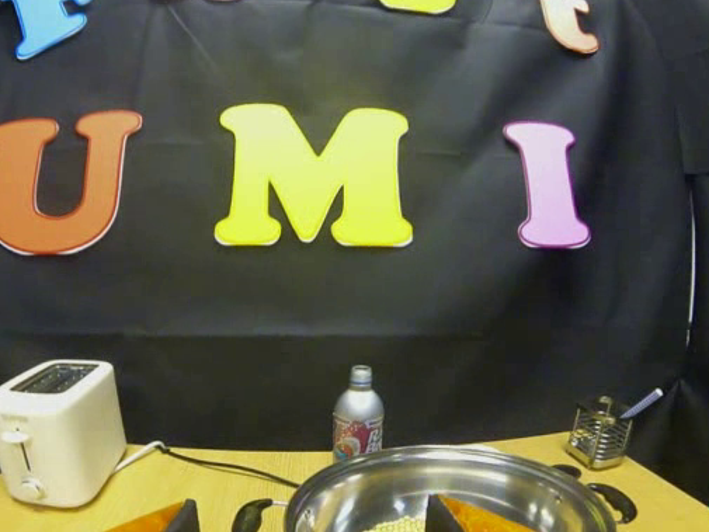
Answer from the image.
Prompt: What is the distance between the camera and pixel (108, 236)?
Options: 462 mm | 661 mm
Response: 661 mm

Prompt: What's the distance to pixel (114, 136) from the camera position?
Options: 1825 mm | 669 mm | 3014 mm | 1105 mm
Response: 669 mm

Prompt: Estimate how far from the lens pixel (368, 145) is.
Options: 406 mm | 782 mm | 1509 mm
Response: 782 mm

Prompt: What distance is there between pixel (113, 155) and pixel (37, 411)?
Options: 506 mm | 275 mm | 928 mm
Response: 506 mm

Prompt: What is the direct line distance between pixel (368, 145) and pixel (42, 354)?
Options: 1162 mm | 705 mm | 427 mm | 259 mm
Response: 705 mm

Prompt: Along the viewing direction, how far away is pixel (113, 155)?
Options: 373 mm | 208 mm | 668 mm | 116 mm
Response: 668 mm

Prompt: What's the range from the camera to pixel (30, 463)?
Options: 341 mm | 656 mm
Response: 341 mm

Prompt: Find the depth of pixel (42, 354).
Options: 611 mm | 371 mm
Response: 611 mm

